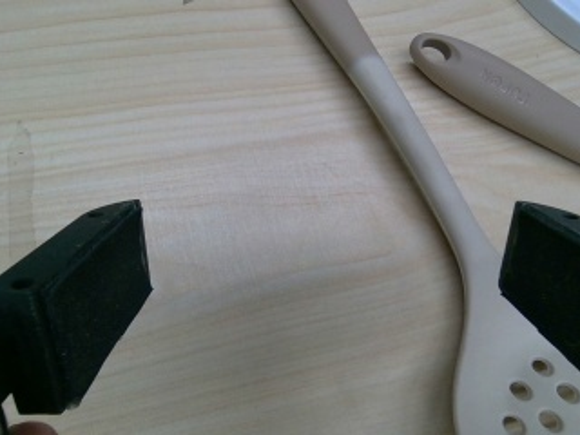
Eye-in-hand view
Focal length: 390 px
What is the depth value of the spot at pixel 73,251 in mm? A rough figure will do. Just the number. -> 71
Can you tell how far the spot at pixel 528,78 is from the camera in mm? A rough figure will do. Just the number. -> 170
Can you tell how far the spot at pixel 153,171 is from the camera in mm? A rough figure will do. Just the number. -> 164
